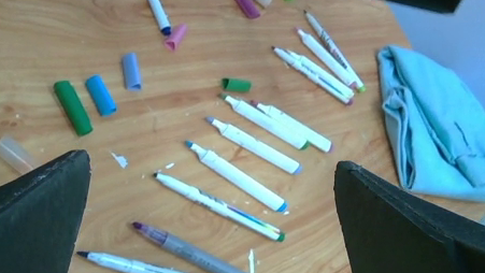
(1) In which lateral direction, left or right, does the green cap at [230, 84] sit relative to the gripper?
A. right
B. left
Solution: A
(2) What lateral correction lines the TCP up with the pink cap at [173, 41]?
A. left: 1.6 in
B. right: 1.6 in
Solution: A
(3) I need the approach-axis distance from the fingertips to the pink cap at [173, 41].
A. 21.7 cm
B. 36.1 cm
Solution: A
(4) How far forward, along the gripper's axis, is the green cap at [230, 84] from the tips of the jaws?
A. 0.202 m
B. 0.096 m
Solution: A
